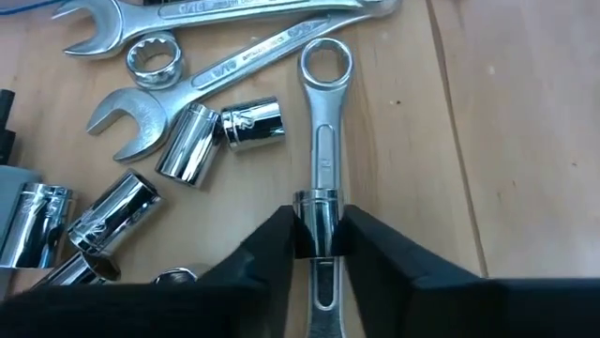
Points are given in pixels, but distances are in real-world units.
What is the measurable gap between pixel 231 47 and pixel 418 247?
0.105 m

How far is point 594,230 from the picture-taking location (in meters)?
0.113

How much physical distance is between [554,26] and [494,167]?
76mm

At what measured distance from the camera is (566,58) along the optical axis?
132 millimetres

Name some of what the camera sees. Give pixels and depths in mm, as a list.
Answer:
- silver combination wrench (321, 160): 110 mm
- wooden table (525, 123): 123 mm

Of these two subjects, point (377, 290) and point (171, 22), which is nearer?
point (377, 290)

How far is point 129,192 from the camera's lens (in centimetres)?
9.8

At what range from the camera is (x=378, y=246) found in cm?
7.4

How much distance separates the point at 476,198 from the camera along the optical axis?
0.115 metres

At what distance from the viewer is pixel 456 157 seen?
0.119 m

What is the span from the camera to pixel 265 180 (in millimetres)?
115

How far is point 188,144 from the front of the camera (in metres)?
0.105

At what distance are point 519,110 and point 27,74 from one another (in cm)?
20.2

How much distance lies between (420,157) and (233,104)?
74mm

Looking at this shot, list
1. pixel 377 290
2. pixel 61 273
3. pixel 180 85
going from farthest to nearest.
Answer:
1. pixel 180 85
2. pixel 61 273
3. pixel 377 290

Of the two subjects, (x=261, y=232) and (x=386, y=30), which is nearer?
(x=261, y=232)

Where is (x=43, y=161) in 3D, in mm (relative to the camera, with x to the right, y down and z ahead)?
(-96, -2, 114)

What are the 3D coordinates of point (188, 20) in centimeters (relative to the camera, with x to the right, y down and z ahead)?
(-4.4, -5.9, 12.2)
